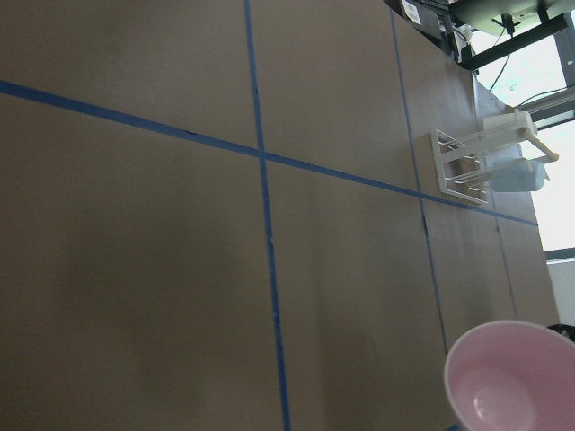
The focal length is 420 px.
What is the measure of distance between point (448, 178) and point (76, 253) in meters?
0.75

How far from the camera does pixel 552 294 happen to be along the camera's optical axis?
1284 millimetres

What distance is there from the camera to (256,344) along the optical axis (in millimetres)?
431

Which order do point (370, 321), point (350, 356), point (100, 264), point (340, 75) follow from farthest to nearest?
point (340, 75), point (370, 321), point (350, 356), point (100, 264)

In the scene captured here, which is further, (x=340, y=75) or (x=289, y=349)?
(x=340, y=75)

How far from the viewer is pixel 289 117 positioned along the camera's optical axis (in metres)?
0.55

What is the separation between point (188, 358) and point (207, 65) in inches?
12.14

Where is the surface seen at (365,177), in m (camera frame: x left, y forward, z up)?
(-0.120, 0.650, 0.063)

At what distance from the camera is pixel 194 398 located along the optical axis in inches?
14.53

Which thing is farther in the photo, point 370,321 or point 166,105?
point 370,321

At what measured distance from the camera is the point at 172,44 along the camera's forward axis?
1.422 feet

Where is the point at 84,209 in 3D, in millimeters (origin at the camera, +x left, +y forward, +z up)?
(164, 336, 7)

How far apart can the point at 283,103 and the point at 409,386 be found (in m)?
0.44

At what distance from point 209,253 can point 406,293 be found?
1.231 feet

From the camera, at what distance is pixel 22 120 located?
31.6 cm

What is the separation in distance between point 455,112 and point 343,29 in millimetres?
441

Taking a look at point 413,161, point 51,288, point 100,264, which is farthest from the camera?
point 413,161

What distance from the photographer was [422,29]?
1070 millimetres

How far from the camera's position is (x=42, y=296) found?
0.990 feet

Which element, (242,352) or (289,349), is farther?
(289,349)

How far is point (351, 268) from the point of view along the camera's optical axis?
575 millimetres

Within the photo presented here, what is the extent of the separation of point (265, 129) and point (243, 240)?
146 mm

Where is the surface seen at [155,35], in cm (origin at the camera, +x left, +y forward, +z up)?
(13.3, 42.1, 18.4)
